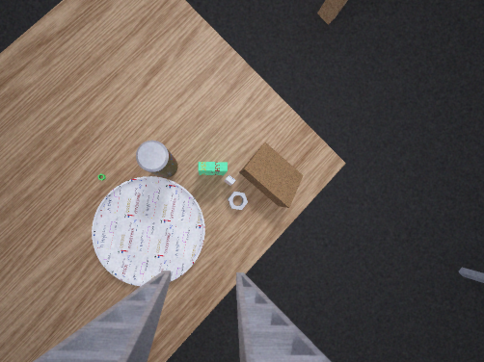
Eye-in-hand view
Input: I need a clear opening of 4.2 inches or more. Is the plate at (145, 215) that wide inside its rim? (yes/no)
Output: Yes
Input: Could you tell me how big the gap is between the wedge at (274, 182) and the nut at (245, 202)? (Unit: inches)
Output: 1.2
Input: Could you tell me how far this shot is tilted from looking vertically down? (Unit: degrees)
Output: 10
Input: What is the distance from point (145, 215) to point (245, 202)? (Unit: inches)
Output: 8.8
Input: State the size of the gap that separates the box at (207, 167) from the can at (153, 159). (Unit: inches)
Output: 1.9
